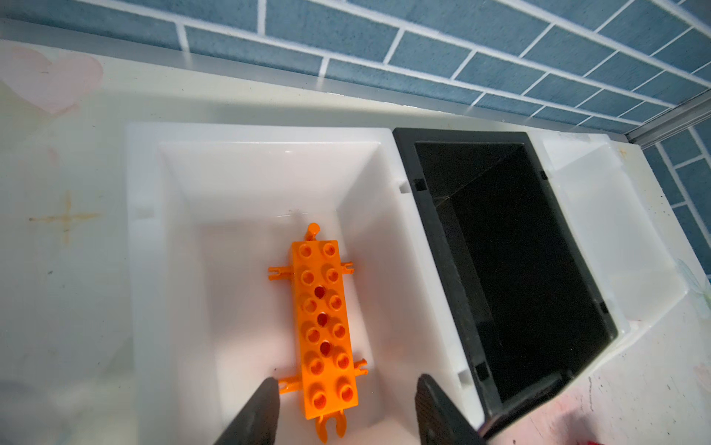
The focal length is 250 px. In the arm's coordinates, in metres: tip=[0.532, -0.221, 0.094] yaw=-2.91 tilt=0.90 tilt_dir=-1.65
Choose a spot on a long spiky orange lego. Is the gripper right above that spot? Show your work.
Long spiky orange lego: at (325, 323)
Going straight down, the gripper lands at: (314, 367)
Error right in the image ≈ 0.007 m
Error up in the image ≈ 0.022 m
Image right, in the arm's axes = (cos(yaw), sin(yaw)) = (cos(-2.91), sin(-2.91)) = (-0.973, -0.230)
Image up, in the arm's axes = (-sin(yaw), cos(yaw)) = (0.230, -0.973)
Move = error right × image right + error up × image up = 0.007 × (-0.973, -0.230) + 0.022 × (0.230, -0.973) = (-0.002, -0.023) m
Goal = tip + move = (0.532, -0.221) + (-0.002, -0.023) = (0.530, -0.244) m
Length of the move = √((-0.002)² + (-0.023)²) = 0.023 m
Lined up (within 0.02 m)? 0.023 ≥ 0.02, so no
